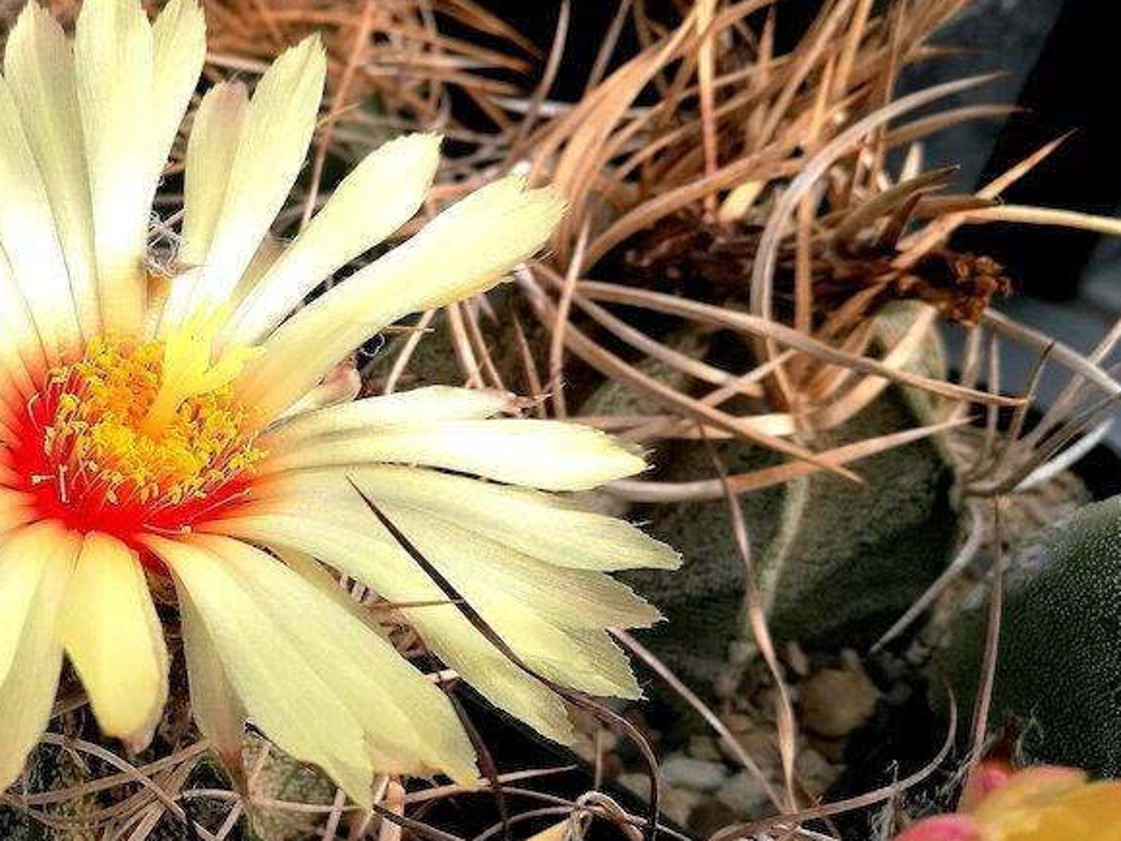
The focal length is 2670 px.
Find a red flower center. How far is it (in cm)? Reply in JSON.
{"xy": [134, 439], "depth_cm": 17.2}
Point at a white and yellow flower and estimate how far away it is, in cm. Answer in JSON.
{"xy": [93, 412], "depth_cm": 17.5}
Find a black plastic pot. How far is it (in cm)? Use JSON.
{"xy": [963, 39], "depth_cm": 30.5}
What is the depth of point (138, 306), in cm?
18.3
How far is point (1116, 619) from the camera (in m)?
0.200
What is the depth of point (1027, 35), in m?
0.307
